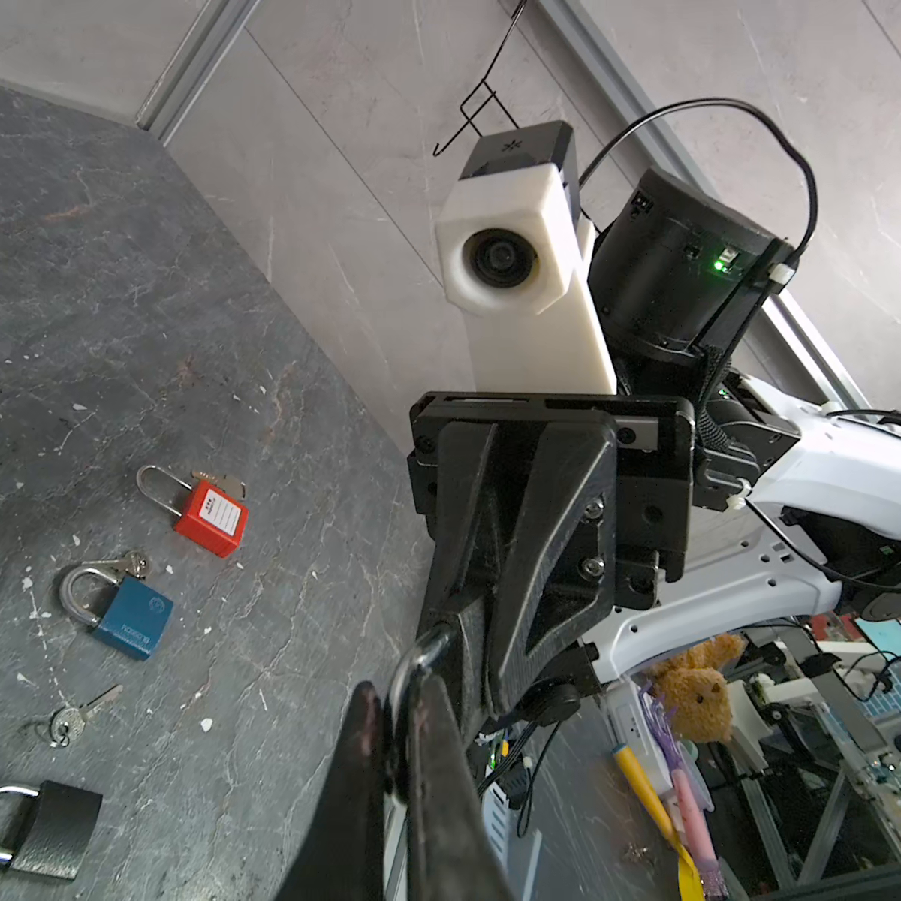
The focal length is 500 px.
The gripper needs to line up with the blue padlock at x=138, y=614; what side-to-side move does that take? -> 6.1 inches to the left.
Tell me the gap between the fingertips and the small key at x=67, y=724. -> 10.0 inches.
To point the jaws dead-on at the grey padlock at x=63, y=815, how much should they move horizontally and vertically in the gripper frame? -> 6.0 inches to the left / 6.4 inches down.
can u tell if the red padlock at x=213, y=517 is left or right of gripper -> Left.
How much more forward travel do the fingers need to be level with the red padlock at x=213, y=517? -> 9.9 inches.
tcp to the blue padlock at x=138, y=614 along the approach axis, how far -> 6.5 inches.
Say the depth of the grey padlock at x=63, y=815. -> 9.0 inches.
